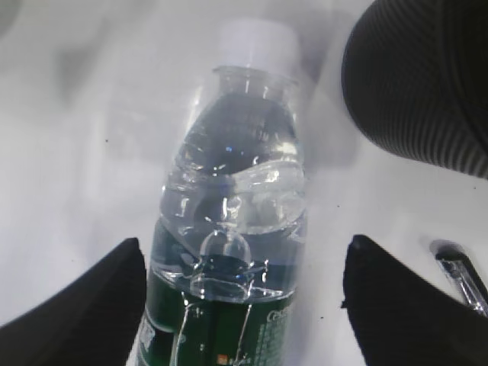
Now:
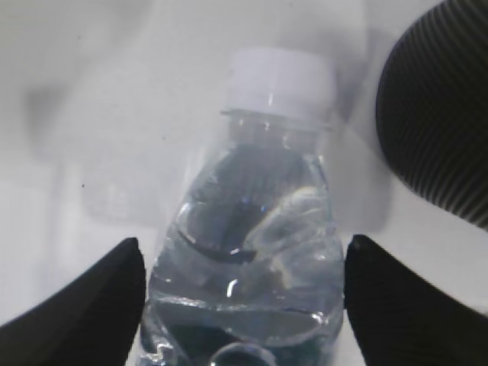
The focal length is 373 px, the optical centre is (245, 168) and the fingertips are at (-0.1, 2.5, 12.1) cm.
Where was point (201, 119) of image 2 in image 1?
[197, 76]
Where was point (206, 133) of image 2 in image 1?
[201, 88]
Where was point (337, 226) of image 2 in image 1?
[307, 163]
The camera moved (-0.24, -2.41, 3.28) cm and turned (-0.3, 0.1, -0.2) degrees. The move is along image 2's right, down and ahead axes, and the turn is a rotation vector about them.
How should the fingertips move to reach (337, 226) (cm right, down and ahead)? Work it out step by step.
Same point in image 1: (307, 163)
Lens distortion: small
With the camera's turn undone = (307, 163) rotated by (0.3, -0.1, 0.2) degrees = (306, 161)
Shift in y = 161 - 226 = -65 px
Pixels from centre = 161 - 168 = -7 px
Depth = (focal length * move down - pixels from centre * move ahead) / shift = (373 * (-2.41) - (-7) * 3.28) / (-65) = (-898.93 - (-22.96)) / (-65) = -875.97 / (-65) = 13.5 cm
Right of the camera = (x - centre x) * depth / focal length = (337 - 245) * 13.5 / 373 = 3.3 cm
Down from the camera = (y - centre y) * depth / focal length = (226 - 168) * 13.5 / 373 = 2.1 cm
Offset = (right, down, depth) - fingertips = (3.3, 2.1, 13.5) - (-0.1, 2.5, 12.1) = (3.4, -0.4, 1.4) cm
Between the fingers? maybe
